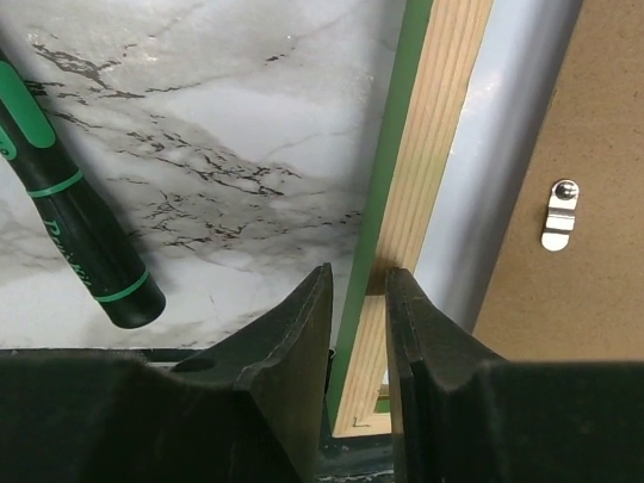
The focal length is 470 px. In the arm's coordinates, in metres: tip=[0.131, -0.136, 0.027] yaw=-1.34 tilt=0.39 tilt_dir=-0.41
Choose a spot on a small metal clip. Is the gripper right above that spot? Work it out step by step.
Small metal clip: at (563, 199)
Going straight down, the gripper lands at: (358, 268)
Gap right in the image ~ 0.081 m
Gap up in the image ~ 0.009 m
Image right, in the arm's axes = (cos(yaw), sin(yaw)) = (cos(-1.34), sin(-1.34)) = (0.229, -0.973)
Image up, in the arm's axes = (-sin(yaw), cos(yaw)) = (0.973, 0.229)
Move = gap right * image right + gap up * image up = 0.081 * (0.229, -0.973) + 0.009 * (0.973, 0.229) = (0.027, -0.077) m
New position = tip + move = (0.131, -0.136) + (0.027, -0.077) = (0.158, -0.213) m
Length of the move = sqrt(0.027**2 + (-0.077)**2) = 0.082 m
Lined up (within 0.02 m)? 0.082 >= 0.02, so no
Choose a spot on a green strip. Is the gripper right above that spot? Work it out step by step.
Green strip: at (75, 178)
Going straight down, the gripper lands at: (358, 268)
Gap right in the image ~ -0.073 m
Gap up in the image ~ 0.040 m
Image right, in the arm's axes = (cos(yaw), sin(yaw)) = (cos(-1.34), sin(-1.34)) = (0.229, -0.973)
Image up, in the arm's axes = (-sin(yaw), cos(yaw)) = (0.973, 0.229)
Move = gap right * image right + gap up * image up = -0.073 * (0.229, -0.973) + 0.040 * (0.973, 0.229) = (0.022, 0.080) m
New position = tip + move = (0.131, -0.136) + (0.022, 0.080) = (0.153, -0.056) m
Length of the move = sqrt(0.022**2 + 0.080**2) = 0.083 m
Lined up (within 0.02 m)? 0.083 >= 0.02, so no
